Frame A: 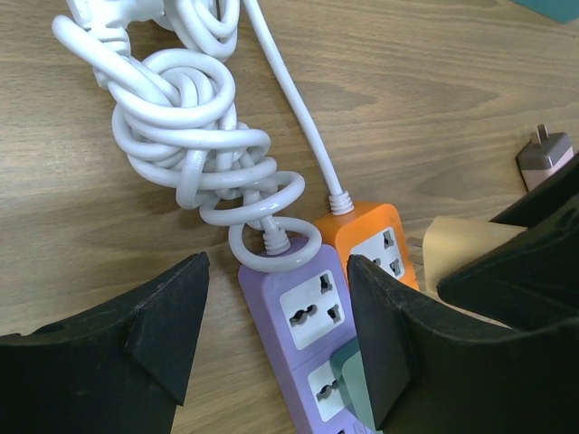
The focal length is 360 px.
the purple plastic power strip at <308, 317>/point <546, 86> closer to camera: the purple plastic power strip at <308, 317>
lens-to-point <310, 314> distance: 18.9 cm
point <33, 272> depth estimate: 15.8 cm
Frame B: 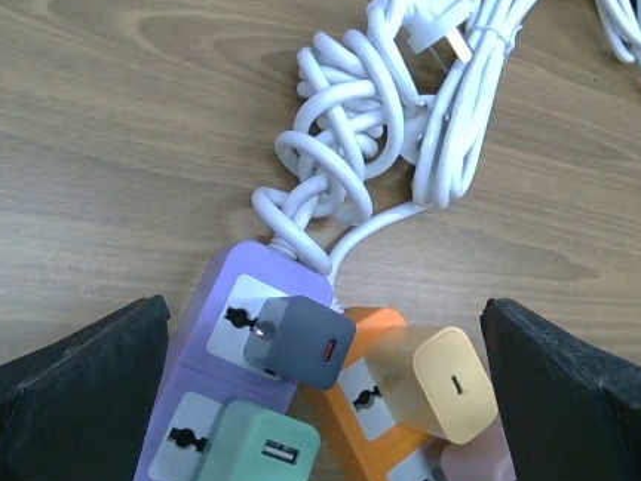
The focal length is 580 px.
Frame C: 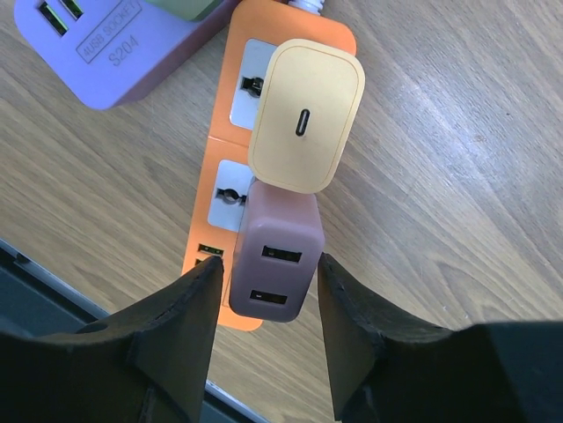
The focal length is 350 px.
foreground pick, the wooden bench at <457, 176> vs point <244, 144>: point <244, 144>
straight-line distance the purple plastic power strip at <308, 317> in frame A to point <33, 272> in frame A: 13.2 cm
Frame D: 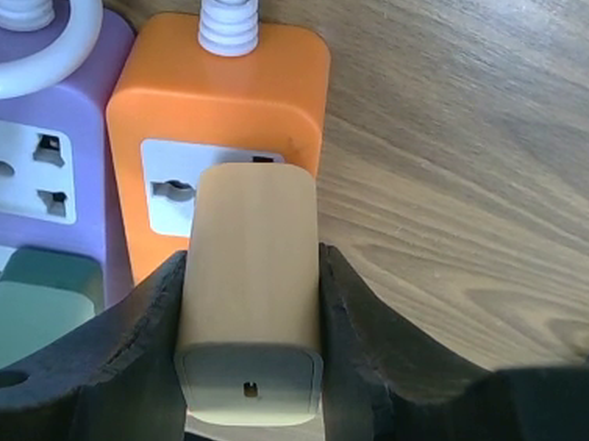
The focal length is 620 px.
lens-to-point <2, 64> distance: 12.2 cm
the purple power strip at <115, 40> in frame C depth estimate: 13.5 cm
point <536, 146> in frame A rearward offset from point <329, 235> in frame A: 10.7 cm
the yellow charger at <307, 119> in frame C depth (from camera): 10.2 cm
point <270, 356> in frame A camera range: 19.9 cm
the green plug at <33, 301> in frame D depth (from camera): 16.3 cm
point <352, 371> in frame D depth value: 8.3 cm
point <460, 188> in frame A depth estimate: 28.4 cm
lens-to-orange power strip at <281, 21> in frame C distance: 12.8 cm
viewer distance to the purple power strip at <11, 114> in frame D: 13.7 cm
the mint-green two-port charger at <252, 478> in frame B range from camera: 18.7 cm
